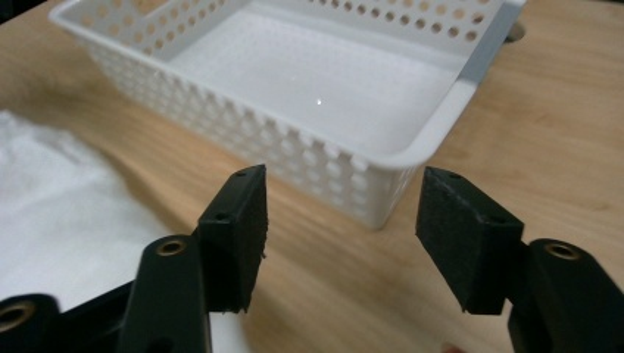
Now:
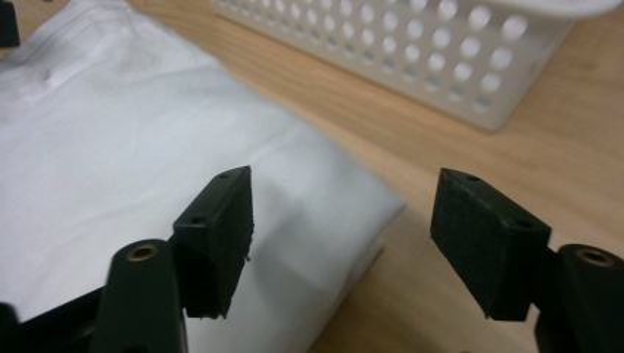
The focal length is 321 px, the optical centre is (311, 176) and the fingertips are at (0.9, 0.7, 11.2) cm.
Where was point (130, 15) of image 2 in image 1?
[11, 130]
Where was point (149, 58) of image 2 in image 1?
[24, 183]
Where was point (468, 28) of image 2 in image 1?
[327, 156]
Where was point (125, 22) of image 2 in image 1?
[3, 142]
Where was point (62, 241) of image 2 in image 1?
out of view
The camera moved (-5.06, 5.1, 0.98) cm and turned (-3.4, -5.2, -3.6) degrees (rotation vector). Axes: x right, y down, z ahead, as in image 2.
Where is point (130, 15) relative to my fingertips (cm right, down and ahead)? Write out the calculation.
In image 1: (11, 130)
Lens distortion: small
Corrected for the turn = (11, 130) rotated by (3.4, 5.2, 3.6) degrees = (62, 98)
Shift in y = 98 - 15 = 83 px
Pixels from centre = 98 - 176 = -78 px
Depth = (focal length × move down - pixels from centre × move ahead) / shift = (321 × 5.1 - (-78) × 0.98) / 83 = (1637.1 - (-76.44)) / 83 = 1713.54 / 83 = 20.6 cm
Right of the camera ≈ -11.7 cm
Down from the camera ≈ -10.4 cm
Offset = (right, down, depth) - fingertips = (-11.7, -10.4, 20.6) - (0.9, 0.7, 11.2) = (-12.6, -11.1, 9.4) cm
If I closed now, would that point be between the fingertips? no
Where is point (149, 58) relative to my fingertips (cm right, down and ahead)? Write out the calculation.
In image 1: (24, 183)
Lens distortion: small
Corrected for the turn = (24, 183) rotated by (3.4, 5.2, 3.6) degrees = (73, 148)
Shift in y = 148 - 58 = 90 px
Pixels from centre = 148 - 176 = -28 px
Depth = (focal length × move down - pixels from centre × move ahead) / shift = (321 × 5.1 - (-28) × 0.98) / 90 = (1637.1 - (-27.44)) / 90 = 1664.54 / 90 = 18.5 cm
Right of the camera = (x - centre x) × depth / focal length = (149 - 311) × 18.5 / 321 = -9.3 cm
Down from the camera = (y - centre y) × depth / focal length = (58 - 176) × 18.5 / 321 = -6.8 cm
Offset = (right, down, depth) - fingertips = (-9.3, -6.8, 18.5) - (0.9, 0.7, 11.2) = (-10.2, -7.5, 7.3) cm
If I closed now, would that point be between the fingertips? no
